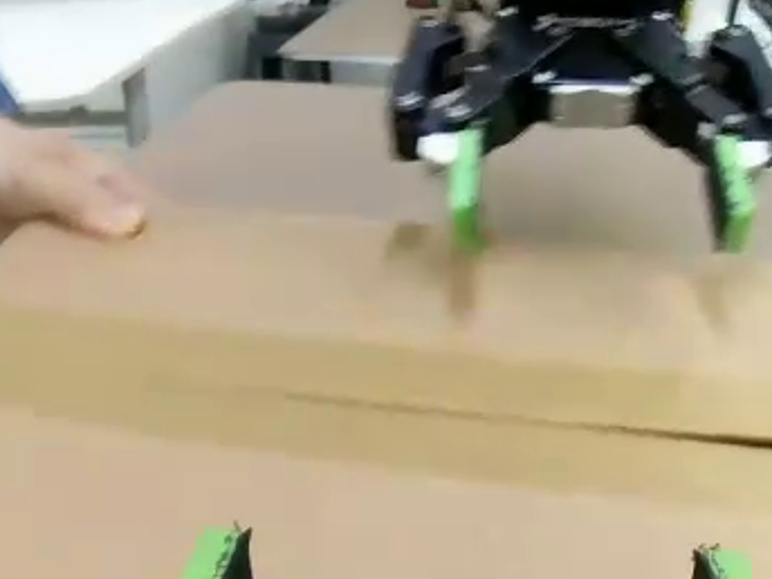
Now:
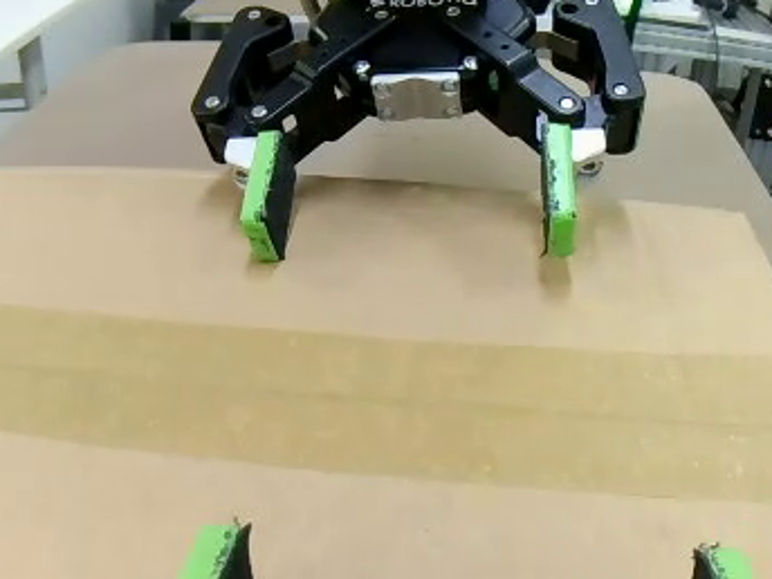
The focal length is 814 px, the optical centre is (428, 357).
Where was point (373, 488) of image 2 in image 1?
[505, 491]
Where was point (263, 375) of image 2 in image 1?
[407, 395]
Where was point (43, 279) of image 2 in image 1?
[204, 302]
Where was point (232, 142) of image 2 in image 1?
moved
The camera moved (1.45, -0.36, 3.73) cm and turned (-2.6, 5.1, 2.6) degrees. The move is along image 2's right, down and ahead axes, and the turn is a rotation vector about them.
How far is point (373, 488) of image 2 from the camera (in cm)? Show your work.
In image 1: (505, 491)
Lens distortion: small
Without the rotation = (505, 491) rotated by (2.6, -5.1, -2.6) degrees = (437, 451)
Parallax in x = 437 − 373 = 64 px
Pixels from centre = 437 − 428 = 9 px
Depth = (focal length × move right − pixels from centre × move ahead) / parallax = (814 × 1.45 − 9 × 3.73) / 64 = (1180.3 − 33.57) / 64 = 1146.73 / 64 = 17.9 cm
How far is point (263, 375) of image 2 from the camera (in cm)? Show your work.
In image 1: (407, 395)
Lens distortion: small
Without the rotation = (407, 395) rotated by (2.6, -5.1, -2.6) degrees = (335, 361)
Parallax in x = 335 − 263 = 72 px
Pixels from centre = 335 − 428 = -93 px
Depth = (focal length × move right − pixels from centre × move ahead) / parallax = (814 × 1.45 − (-93) × 3.73) / 72 = (1180.3 − (-346.89)) / 72 = 1527.19 / 72 = 21.2 cm
